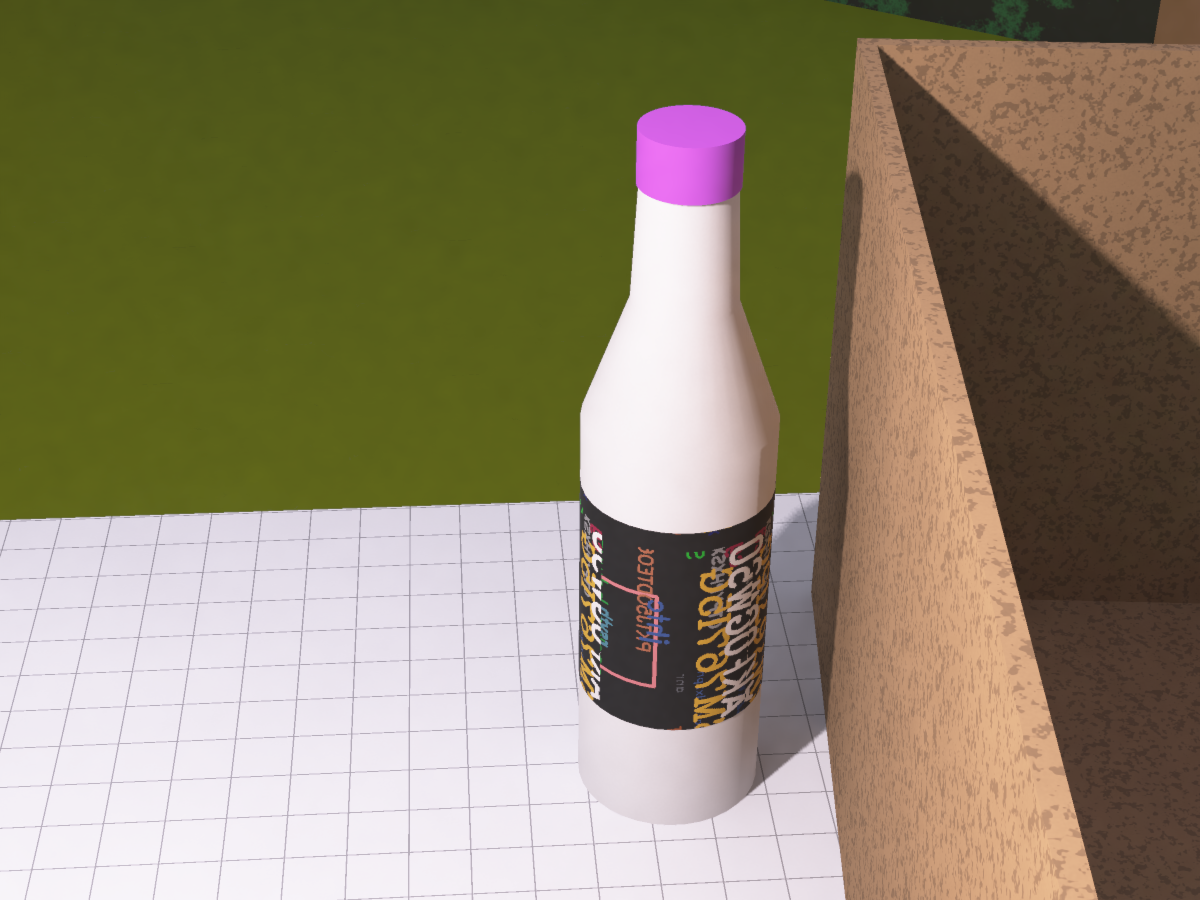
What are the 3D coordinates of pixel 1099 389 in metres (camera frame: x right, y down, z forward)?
(0.175, -0.021, 0.705)

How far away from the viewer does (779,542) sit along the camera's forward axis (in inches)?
31.07

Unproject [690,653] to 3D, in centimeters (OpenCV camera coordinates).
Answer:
(2.8, 6.2, 61.5)

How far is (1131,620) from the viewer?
29.29 inches

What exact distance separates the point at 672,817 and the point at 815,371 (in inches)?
78.11

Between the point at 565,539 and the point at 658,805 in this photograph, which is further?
the point at 565,539

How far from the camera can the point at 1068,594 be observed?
0.753 meters

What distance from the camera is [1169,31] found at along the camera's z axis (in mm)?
2068

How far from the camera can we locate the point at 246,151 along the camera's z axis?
10.412ft

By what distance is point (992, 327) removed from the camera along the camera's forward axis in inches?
27.28

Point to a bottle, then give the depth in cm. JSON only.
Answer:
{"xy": [677, 497], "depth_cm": 58.5}

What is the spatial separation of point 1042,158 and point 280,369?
6.609 feet

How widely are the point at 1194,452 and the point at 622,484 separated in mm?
243

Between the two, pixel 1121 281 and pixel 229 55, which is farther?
pixel 229 55

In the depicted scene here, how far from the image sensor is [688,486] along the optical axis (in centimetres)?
58.3

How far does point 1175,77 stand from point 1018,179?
0.059 m

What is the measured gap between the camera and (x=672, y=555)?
596mm

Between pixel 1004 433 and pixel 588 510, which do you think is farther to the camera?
pixel 1004 433
